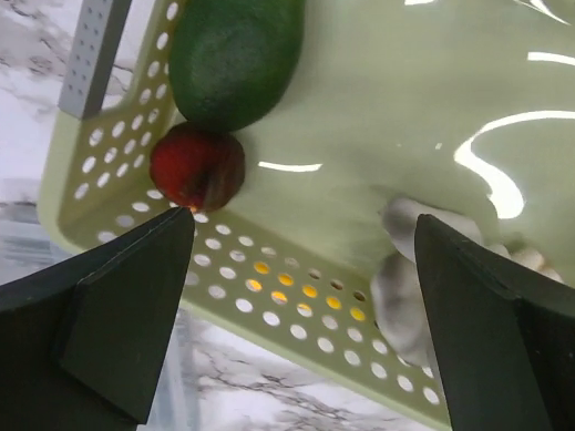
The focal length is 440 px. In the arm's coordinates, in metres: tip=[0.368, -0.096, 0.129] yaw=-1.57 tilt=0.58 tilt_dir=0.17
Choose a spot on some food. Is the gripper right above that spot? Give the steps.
Food: at (238, 40)
Going straight down, the gripper lands at: (328, 148)
Gap right in the picture ~ -0.033 m
Gap up in the picture ~ 0.060 m
Picture right, in the arm's axes = (cos(yaw), sin(yaw)) = (cos(-1.57), sin(-1.57)) = (0.001, -1.000)
Picture up, in the arm's axes = (-sin(yaw), cos(yaw)) = (1.000, 0.001)
Move = gap right * picture right + gap up * picture up = -0.033 * (0.001, -1.000) + 0.060 * (1.000, 0.001) = (0.060, 0.033) m
Target = tip + move = (0.368, -0.096) + (0.060, 0.033) = (0.428, -0.063) m
Distance to move = sqrt(0.060**2 + 0.033**2) = 0.068 m
Lined up (within 0.02 m)? 0.068 >= 0.02, so no
